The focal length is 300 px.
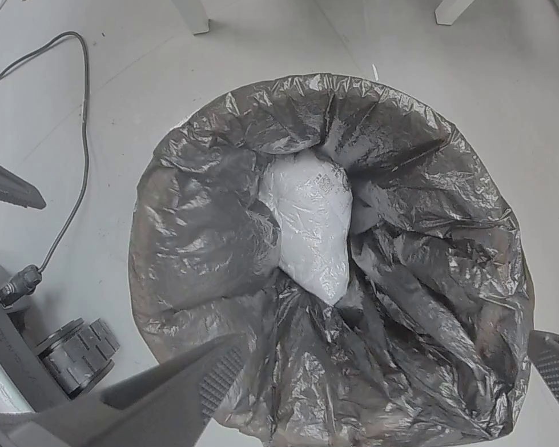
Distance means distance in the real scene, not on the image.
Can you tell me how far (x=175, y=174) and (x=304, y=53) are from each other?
316 millimetres

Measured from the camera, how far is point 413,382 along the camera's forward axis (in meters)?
0.156

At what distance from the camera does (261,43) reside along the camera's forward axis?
378 mm

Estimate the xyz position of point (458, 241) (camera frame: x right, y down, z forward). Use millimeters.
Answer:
(110, 14, 162)

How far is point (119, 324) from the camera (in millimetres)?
439

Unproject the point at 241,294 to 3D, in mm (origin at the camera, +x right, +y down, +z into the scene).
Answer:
(-26, 48, 207)

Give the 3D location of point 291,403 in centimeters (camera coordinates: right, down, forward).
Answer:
(0.2, 11.3, 17.7)

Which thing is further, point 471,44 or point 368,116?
point 471,44

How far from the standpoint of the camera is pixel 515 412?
5.25 inches

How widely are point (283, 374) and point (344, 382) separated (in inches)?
1.55

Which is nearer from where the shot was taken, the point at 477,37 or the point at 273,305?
the point at 273,305

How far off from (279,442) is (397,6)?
1.736 ft

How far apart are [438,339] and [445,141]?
0.126 m

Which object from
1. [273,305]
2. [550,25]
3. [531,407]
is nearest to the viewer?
[273,305]

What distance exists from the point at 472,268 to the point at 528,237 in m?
0.374

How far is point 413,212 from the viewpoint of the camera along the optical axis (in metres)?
0.181

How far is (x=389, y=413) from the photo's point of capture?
0.160m

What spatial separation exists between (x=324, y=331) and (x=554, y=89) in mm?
569

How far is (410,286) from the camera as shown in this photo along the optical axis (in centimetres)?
19.1

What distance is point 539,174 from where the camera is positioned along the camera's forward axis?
0.367 metres

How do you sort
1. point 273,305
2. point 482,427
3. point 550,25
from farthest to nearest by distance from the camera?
point 550,25, point 273,305, point 482,427

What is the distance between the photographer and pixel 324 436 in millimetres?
167

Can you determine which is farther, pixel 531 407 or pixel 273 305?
pixel 531 407
